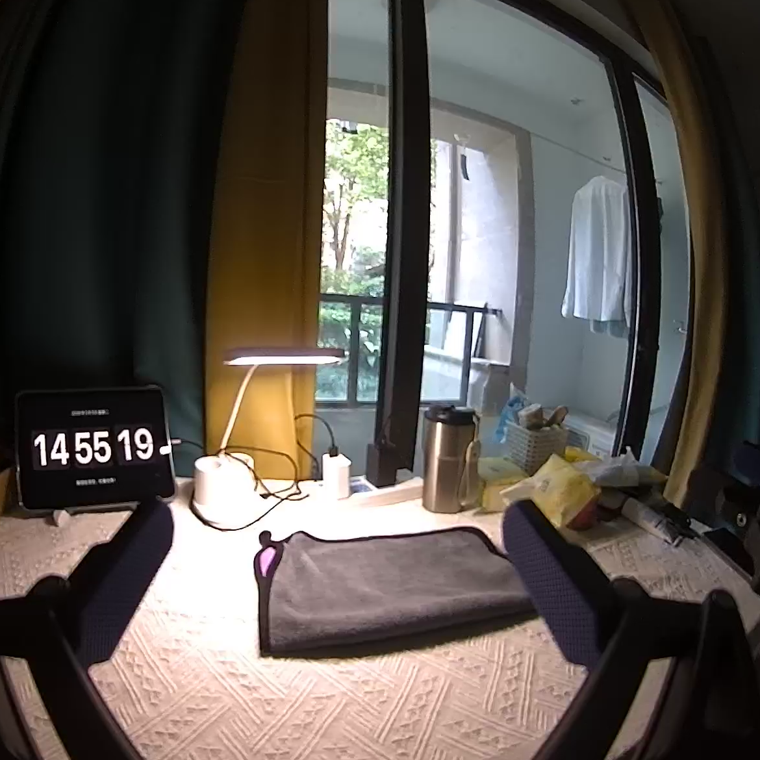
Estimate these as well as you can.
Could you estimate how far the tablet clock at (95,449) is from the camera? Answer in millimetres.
509 millimetres

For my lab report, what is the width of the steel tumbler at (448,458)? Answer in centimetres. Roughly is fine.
8 centimetres

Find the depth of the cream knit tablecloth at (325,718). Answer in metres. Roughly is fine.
0.23 metres

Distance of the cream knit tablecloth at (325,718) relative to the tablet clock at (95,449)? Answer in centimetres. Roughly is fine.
47 centimetres

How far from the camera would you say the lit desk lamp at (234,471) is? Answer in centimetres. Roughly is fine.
56 centimetres

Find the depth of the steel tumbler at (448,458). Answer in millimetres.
569 millimetres

